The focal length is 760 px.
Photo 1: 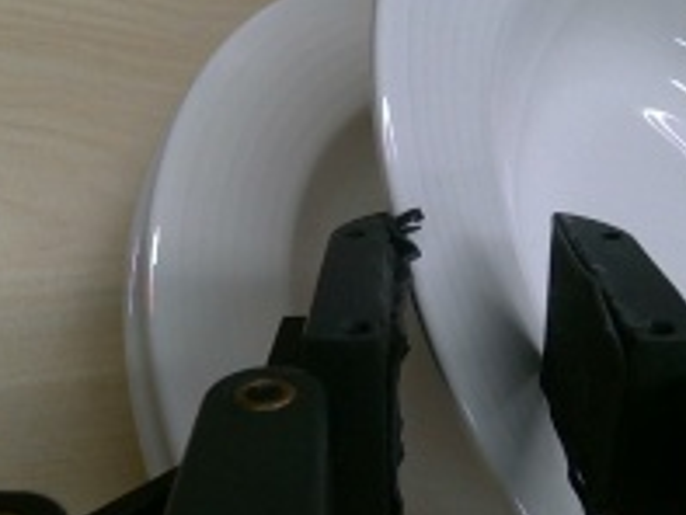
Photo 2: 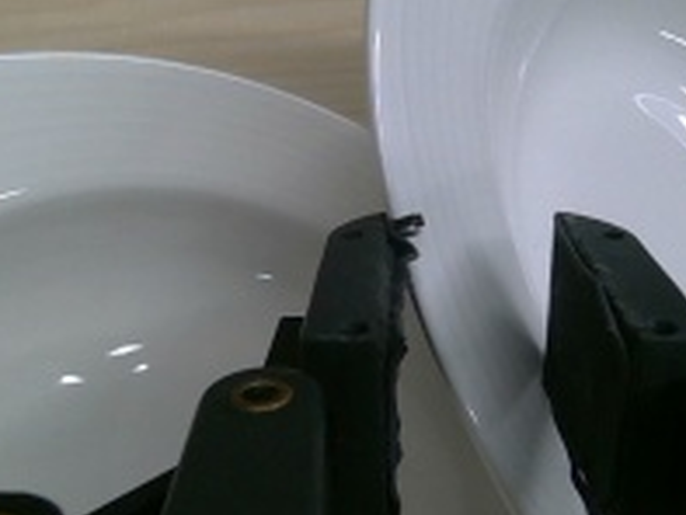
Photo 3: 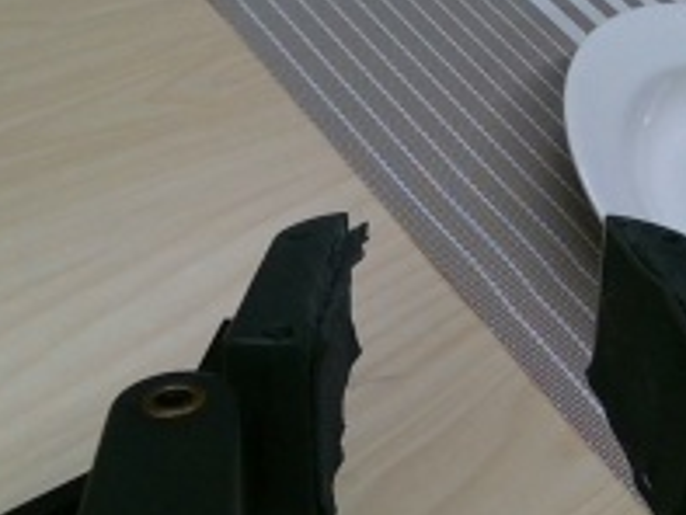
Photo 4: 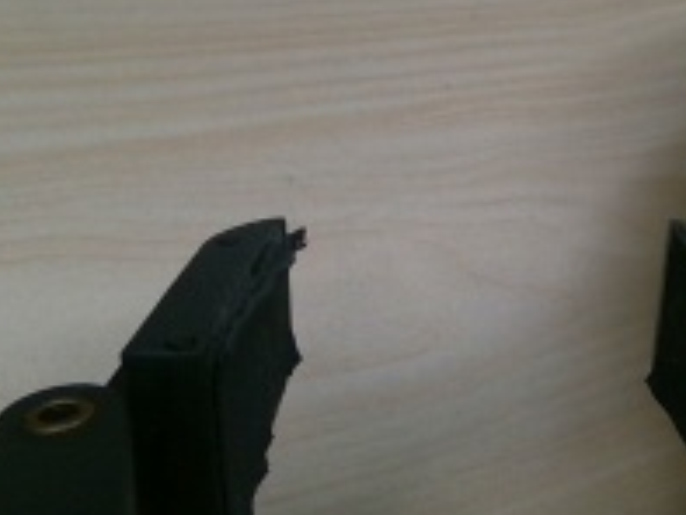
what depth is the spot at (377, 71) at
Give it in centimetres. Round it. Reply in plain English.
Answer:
I'd say 18 cm.
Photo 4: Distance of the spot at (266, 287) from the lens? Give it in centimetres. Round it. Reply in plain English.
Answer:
It's 9 cm away.
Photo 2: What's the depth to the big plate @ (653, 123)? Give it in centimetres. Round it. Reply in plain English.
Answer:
The camera is 18 cm from the big plate @ (653, 123).
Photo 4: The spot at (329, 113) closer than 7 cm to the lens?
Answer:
No.
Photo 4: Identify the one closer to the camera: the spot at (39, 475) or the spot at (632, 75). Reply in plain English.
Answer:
The spot at (39, 475) is nearer the lens.
